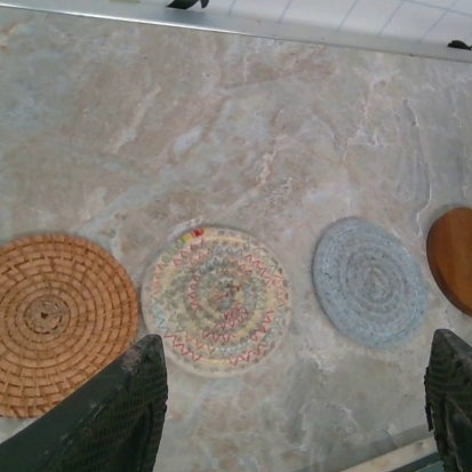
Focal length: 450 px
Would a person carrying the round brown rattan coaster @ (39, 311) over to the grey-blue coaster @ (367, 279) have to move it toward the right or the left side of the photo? right
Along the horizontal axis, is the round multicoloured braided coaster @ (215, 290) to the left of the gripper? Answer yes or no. yes
